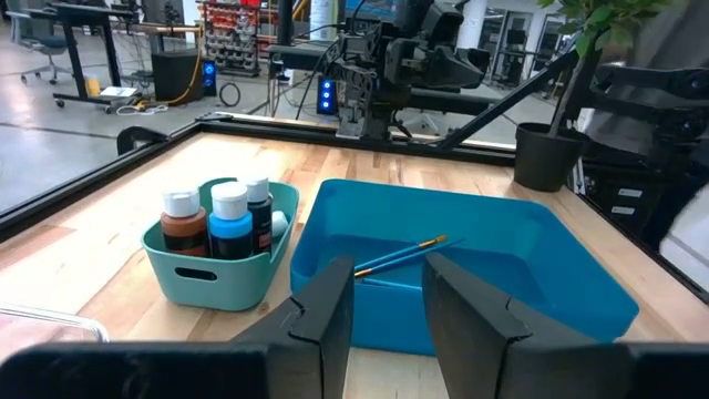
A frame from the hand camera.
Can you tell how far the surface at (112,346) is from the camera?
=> 1.4 inches
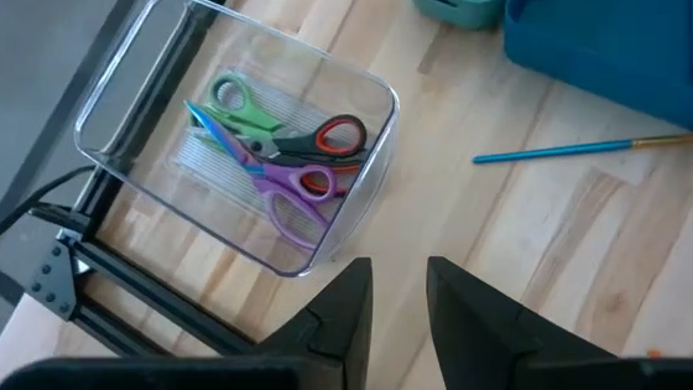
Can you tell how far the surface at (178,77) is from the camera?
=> 17.4 inches
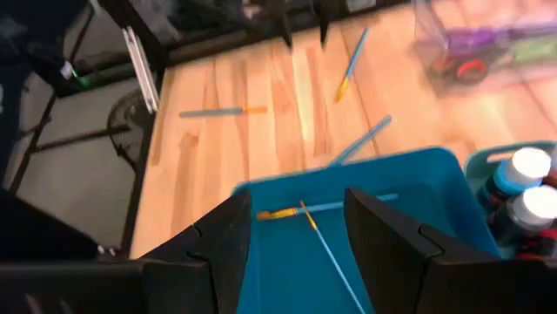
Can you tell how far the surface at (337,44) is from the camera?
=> 20.3 inches
